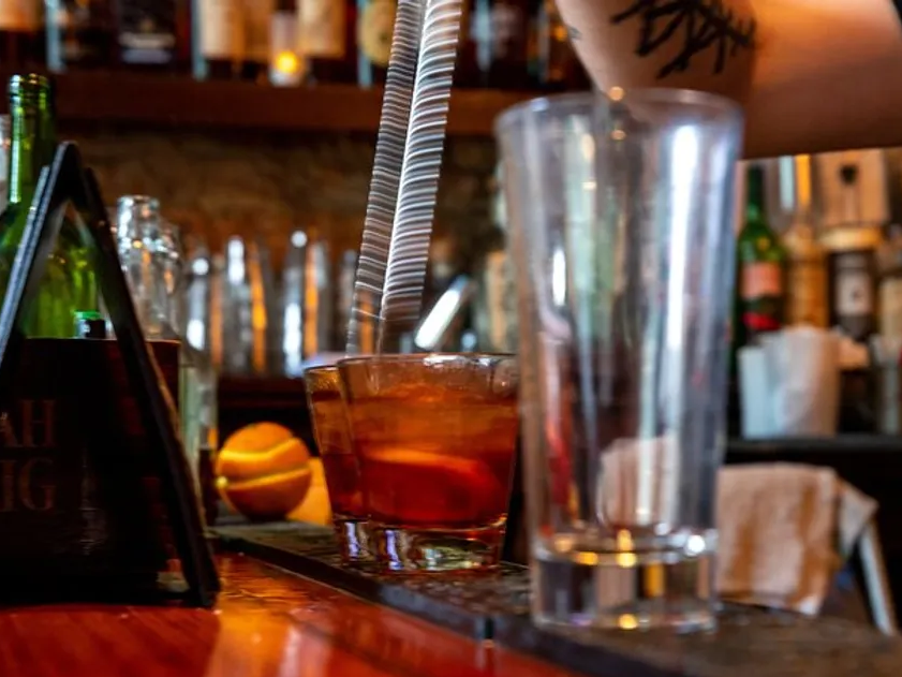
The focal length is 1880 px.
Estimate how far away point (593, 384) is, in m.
0.576
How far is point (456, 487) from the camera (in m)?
0.693
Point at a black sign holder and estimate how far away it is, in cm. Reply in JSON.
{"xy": [9, 358], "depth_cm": 69.7}
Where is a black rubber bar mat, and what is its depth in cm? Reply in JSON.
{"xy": [388, 590], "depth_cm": 65.8}
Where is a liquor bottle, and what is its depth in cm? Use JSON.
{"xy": [12, 227], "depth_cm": 85.5}
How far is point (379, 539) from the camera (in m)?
0.707
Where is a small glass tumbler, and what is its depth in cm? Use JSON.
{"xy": [621, 347], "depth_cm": 57.5}
